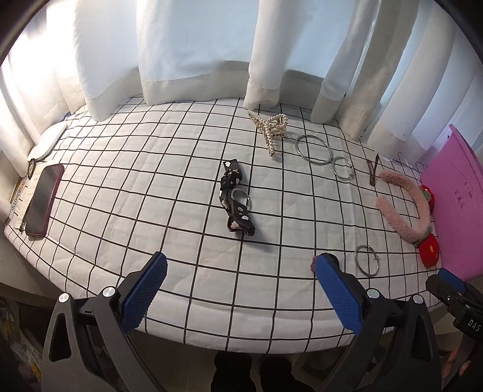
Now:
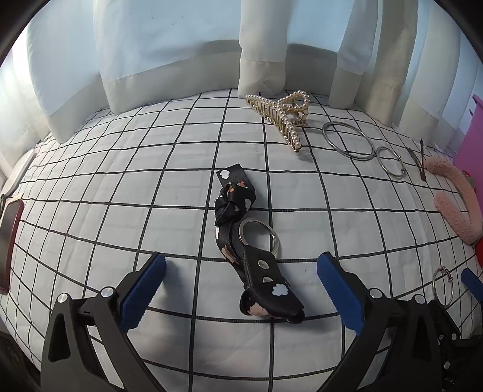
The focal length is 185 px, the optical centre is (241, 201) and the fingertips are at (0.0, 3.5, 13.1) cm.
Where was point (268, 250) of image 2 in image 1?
[245, 204]
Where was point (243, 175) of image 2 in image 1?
[237, 165]
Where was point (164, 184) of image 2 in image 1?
[191, 165]
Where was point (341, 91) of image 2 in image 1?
[320, 111]
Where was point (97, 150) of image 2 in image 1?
[138, 134]
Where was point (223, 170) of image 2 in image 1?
[227, 161]
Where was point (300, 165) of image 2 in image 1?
[272, 163]
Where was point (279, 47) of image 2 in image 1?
[275, 79]
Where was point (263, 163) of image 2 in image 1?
[250, 159]
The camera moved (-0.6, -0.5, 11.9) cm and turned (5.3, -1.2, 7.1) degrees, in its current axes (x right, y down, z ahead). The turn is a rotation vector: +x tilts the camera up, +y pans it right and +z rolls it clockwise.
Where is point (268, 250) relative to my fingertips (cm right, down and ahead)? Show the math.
Same point in image 1: (245, 204)
Lens distortion: small
Without the rotation = (245, 204) rotated by (-5.3, 1.2, -7.1) degrees = (250, 220)
Parallax in y = 220 - 250 = -30 px
Pixels from centre = 220 - 201 = 19 px
Depth = (focal length * move down - pixels from centre * move ahead) / parallax = (185 * (-0.5) - 19 * 11.9) / (-30) = (-92.5 - 226.1) / (-30) = -318.6 / (-30) = 10.6 cm
Right of the camera = (x - centre x) * depth / focal length = (268 - 241) * 10.6 / 185 = 1.5 cm
Down from the camera = (y - centre y) * depth / focal length = (250 - 201) * 10.6 / 185 = 2.8 cm
Offset = (right, down, depth) - fingertips = (1.5, 2.8, 10.6) - (0.0, 3.5, 13.1) = (1.5, -0.7, -2.5) cm
Would the fingertips close on that exact spot? maybe
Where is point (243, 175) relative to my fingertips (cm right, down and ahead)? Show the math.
Same point in image 1: (237, 165)
Lens distortion: small
Without the rotation = (237, 165) rotated by (-5.3, 1.2, -7.1) degrees = (238, 183)
Parallax in y = 183 - 175 = 8 px, too small to triangulate
Depth by eye ~ 13.7 cm
Right of the camera = (x - centre x) * depth / focal length = (243 - 241) * 13.7 / 185 = 0.1 cm
Down from the camera = (y - centre y) * depth / focal length = (175 - 201) * 13.7 / 185 = -1.9 cm
Offset = (right, down, depth) - fingertips = (0.1, -1.9, 13.7) - (0.0, 3.5, 13.1) = (0.1, -5.4, 0.6) cm
Would the fingertips close on that exact spot? no
